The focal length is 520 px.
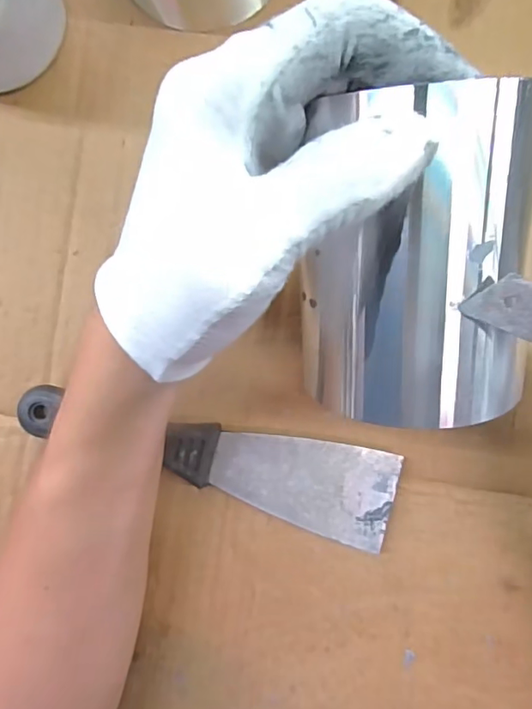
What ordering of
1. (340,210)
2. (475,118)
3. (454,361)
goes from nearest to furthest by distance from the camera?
(340,210) < (475,118) < (454,361)

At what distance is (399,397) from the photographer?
19.8 cm

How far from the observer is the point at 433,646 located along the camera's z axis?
0.865 ft

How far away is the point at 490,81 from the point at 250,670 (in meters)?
0.283

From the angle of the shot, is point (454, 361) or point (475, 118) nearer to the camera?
point (475, 118)

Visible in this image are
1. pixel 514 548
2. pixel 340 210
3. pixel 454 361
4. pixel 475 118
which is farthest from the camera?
pixel 514 548

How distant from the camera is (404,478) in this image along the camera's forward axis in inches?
10.56

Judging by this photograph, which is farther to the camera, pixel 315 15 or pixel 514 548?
pixel 514 548

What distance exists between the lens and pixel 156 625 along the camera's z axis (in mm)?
272

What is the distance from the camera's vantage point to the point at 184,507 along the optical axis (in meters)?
0.269

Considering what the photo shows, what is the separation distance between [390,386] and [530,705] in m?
0.198

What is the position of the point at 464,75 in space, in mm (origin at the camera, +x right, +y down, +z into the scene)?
(54, -76, 141)

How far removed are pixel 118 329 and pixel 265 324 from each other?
0.107 meters

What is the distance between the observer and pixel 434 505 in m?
0.266

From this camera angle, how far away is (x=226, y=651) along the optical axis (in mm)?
271

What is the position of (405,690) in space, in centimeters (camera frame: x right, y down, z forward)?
(7.1, 17.1, 26.6)

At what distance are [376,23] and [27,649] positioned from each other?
0.794ft

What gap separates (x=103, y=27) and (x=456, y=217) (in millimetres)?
218

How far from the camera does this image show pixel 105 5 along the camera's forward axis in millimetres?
271

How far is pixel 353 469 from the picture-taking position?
0.848 feet

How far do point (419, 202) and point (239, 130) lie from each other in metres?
0.067

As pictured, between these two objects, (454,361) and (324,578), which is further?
(324,578)

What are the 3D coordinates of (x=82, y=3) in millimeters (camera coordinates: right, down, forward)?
(-95, -182, 270)
